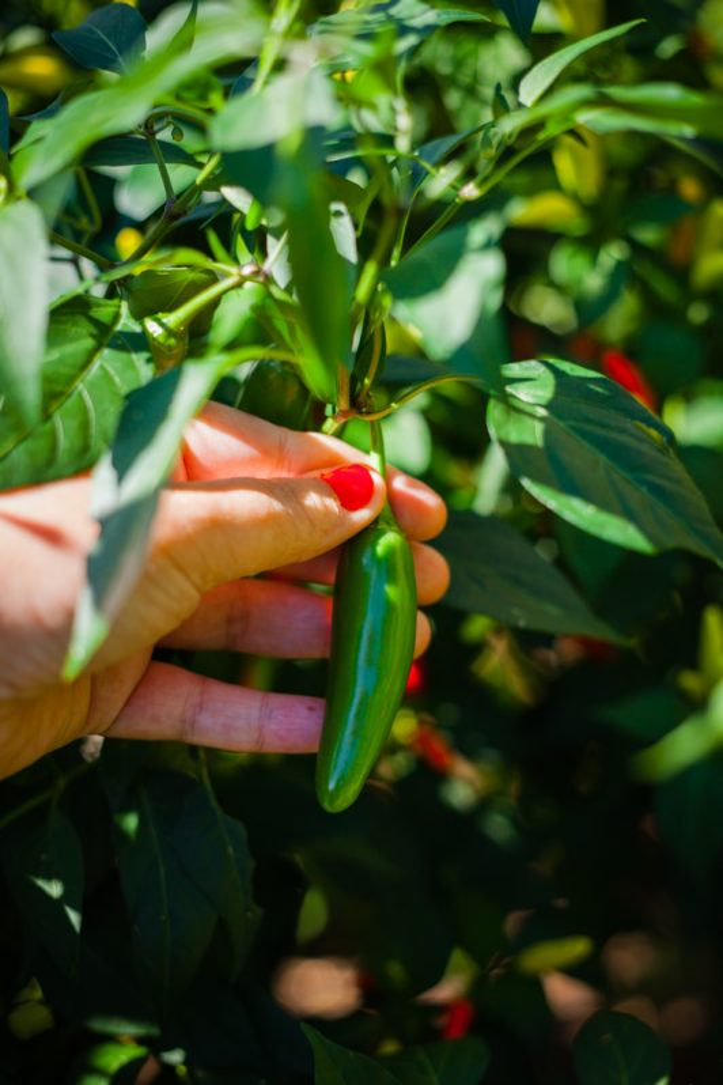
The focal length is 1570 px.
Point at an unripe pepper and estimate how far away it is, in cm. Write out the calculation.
Pixel: (366, 657)
Endpoints: (341, 809), (388, 507)
Span in pixels = √((388 - 341)² + (809 - 507)²) = 306 px
Physical span ≈ 8.3 cm
Depth = focal length · physical span / span in pixels = 1570 · 8.3 / 306 = 42.6 cm
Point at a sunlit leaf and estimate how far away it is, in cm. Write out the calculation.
Pixel: (135, 495)
Endpoints: (69, 677), (189, 362)
Span in pixels = √((189 - 69)² + (677 - 362)²) = 337 px
Physical span ≈ 6.9 cm
Depth = focal length · physical span / span in pixels = 1570 · 6.9 / 337 = 32.1 cm
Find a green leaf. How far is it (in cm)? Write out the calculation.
Pixel: (303, 197)
Endpoints: (271, 83), (333, 401)
Span in pixels = √((333 - 271)² + (401 - 83)²) = 324 px
Physical span ≈ 6.5 cm
Depth = focal length · physical span / span in pixels = 1570 · 6.5 / 324 = 31.5 cm
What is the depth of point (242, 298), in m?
0.387
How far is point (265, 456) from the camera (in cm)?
44.7
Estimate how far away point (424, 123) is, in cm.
60.3
